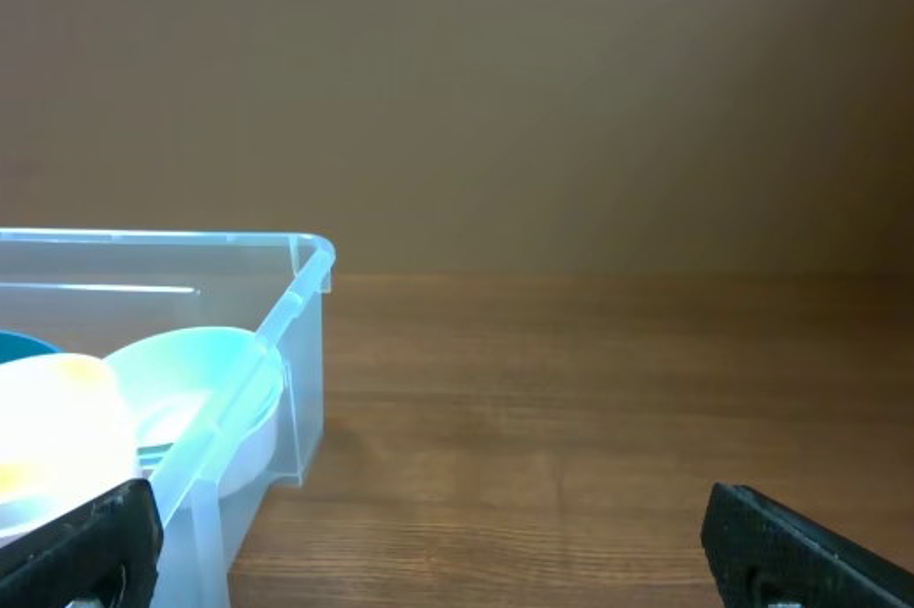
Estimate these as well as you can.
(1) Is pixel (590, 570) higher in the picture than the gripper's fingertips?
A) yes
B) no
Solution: B) no
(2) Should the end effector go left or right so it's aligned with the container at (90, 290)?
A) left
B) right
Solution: A) left
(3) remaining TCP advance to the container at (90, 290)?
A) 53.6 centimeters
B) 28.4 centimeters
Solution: B) 28.4 centimeters
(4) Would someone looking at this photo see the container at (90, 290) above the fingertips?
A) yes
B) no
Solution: A) yes
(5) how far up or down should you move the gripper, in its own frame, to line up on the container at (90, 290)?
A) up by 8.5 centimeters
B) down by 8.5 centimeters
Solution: B) down by 8.5 centimeters
